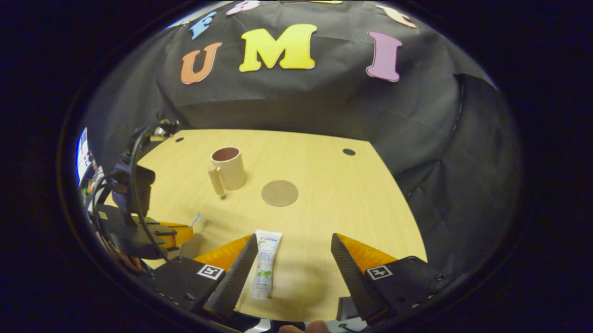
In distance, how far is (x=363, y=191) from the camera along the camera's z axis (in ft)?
1.300

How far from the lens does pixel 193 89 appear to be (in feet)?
1.842

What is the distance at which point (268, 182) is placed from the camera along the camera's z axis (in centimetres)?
41.0

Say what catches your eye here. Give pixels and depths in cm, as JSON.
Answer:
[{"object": "white toothpaste tube", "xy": [265, 263], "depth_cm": 22.6}]

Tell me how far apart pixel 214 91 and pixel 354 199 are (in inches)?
33.99

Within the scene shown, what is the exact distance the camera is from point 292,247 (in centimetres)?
27.1

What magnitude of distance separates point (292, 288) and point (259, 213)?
0.651ft

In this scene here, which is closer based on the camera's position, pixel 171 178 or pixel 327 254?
pixel 327 254

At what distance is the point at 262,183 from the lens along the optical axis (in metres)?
0.406

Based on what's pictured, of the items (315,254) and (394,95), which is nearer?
(315,254)

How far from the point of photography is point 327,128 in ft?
2.155

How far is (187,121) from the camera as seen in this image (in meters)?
0.760

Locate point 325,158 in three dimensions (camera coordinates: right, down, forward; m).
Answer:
(0.117, -0.092, 0.525)

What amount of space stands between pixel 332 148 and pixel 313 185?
0.263 metres

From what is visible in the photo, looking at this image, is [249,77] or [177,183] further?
[249,77]

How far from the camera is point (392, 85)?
0.406m

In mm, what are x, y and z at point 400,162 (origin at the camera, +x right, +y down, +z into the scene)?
(563, -113, 650)

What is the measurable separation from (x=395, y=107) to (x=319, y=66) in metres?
0.377
